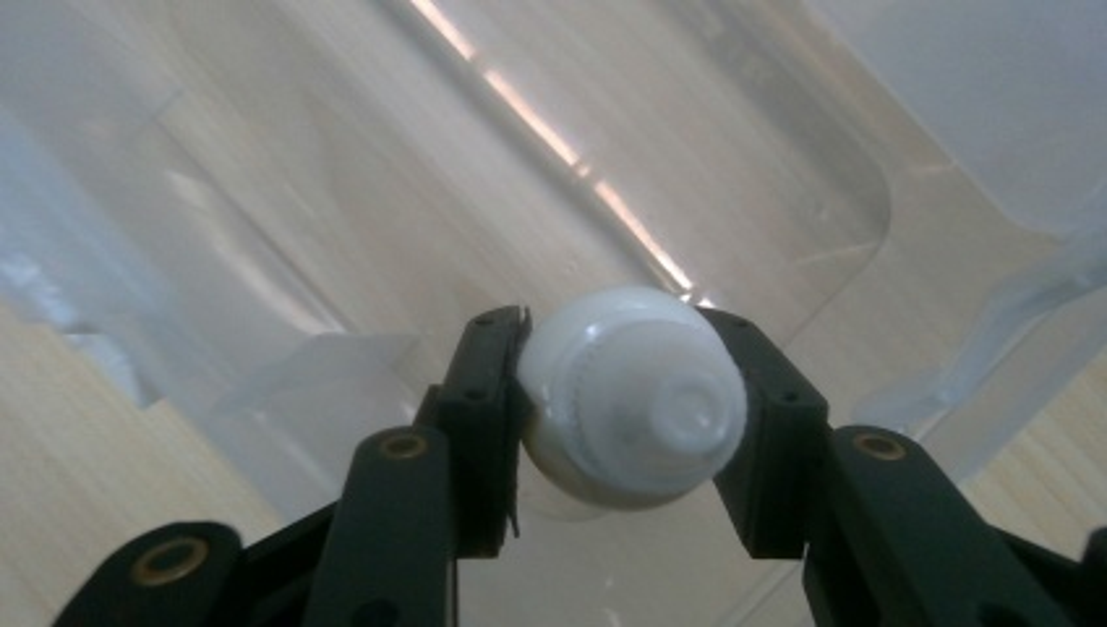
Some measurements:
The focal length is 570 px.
What distance separates the bottle at 627,372 from the camera (cm)? Tell me briefly. -> From where the picture was taken, the bottle at 627,372 is about 7.3 centimetres away.
How wide is the bottle at 627,372, so I know how far to open the claw (cm)? Tell me briefly. -> The real-world width of the bottle at 627,372 is close to 3.1 centimetres.
